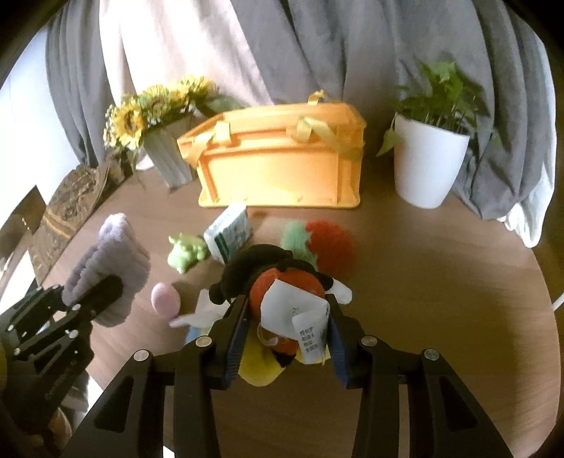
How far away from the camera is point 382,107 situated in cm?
34.6

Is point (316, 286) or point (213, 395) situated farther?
point (213, 395)

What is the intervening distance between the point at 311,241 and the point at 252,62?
506 millimetres

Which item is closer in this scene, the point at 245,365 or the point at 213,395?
the point at 245,365

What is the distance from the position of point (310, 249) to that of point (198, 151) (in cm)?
22.7

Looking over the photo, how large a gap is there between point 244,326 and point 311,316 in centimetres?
3.1

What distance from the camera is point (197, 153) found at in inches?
11.58

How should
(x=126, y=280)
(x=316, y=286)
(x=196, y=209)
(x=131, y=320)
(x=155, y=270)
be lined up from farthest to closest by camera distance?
(x=196, y=209) → (x=155, y=270) → (x=131, y=320) → (x=126, y=280) → (x=316, y=286)

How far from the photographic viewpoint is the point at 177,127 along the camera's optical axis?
375 millimetres

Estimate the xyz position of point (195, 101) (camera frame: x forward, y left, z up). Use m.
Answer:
(0.401, 0.212, 0.331)

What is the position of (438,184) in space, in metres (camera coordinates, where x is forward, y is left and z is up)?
(0.285, -0.252, 0.096)

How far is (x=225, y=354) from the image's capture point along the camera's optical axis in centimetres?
6.8

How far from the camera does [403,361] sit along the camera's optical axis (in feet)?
0.207

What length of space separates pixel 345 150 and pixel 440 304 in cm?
23.1

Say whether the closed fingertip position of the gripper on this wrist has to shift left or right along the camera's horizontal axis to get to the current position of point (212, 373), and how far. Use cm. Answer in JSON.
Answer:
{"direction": "left", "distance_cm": 2.6}

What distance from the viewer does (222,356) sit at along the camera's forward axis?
0.067 metres

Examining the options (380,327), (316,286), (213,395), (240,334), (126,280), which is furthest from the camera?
(380,327)

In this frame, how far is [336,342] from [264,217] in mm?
285

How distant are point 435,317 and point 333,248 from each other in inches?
5.95

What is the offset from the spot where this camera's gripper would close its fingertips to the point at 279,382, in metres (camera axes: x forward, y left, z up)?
(0.047, 0.007, -0.098)

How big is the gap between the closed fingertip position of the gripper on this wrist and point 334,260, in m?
0.101

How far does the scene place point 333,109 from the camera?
1.204 ft

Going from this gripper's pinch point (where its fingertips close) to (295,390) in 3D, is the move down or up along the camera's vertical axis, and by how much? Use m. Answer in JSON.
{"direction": "down", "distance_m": 0.103}

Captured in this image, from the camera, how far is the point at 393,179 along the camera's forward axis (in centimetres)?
40.0

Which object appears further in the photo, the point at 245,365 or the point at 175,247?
the point at 175,247

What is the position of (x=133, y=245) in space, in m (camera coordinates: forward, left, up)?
(0.136, 0.115, -0.003)

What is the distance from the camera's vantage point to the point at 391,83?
0.300 metres
